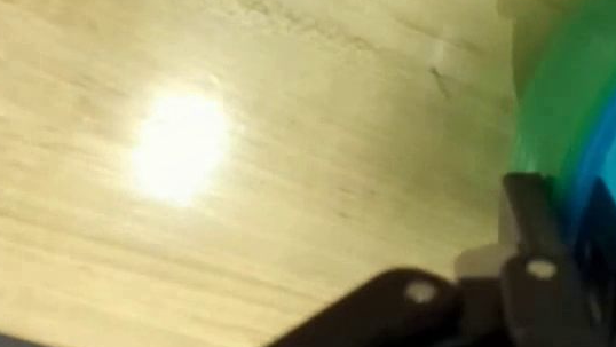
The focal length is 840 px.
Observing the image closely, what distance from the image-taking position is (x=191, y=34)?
21.4 centimetres

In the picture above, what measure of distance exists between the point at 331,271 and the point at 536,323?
144 mm

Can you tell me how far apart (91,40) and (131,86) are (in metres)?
0.015

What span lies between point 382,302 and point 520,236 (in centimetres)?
3.7

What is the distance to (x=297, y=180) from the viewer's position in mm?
234

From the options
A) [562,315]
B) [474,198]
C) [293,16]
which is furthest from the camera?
[474,198]

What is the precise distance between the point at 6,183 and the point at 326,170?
84 millimetres

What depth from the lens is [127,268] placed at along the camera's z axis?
0.246 m

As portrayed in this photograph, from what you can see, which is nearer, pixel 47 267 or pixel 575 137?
pixel 575 137

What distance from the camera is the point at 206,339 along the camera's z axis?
25.8 cm

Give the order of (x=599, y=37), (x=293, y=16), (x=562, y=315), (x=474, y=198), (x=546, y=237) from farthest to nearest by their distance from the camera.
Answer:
(x=474, y=198)
(x=293, y=16)
(x=599, y=37)
(x=546, y=237)
(x=562, y=315)

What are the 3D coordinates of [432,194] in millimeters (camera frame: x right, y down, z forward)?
(35, 6, 236)

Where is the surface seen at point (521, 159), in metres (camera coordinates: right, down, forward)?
(0.047, -0.003, 0.180)

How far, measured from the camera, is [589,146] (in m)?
0.145

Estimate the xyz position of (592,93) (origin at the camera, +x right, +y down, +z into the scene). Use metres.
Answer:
(0.052, -0.015, 0.147)

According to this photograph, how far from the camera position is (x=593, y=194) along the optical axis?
14.9cm

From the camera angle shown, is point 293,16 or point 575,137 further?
point 293,16

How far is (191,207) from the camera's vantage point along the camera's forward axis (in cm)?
23.7

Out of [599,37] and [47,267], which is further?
[47,267]

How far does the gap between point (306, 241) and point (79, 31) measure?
0.083m

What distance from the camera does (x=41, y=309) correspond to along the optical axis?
252mm

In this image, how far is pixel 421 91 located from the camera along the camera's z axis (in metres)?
0.221

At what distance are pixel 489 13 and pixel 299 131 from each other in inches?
2.33
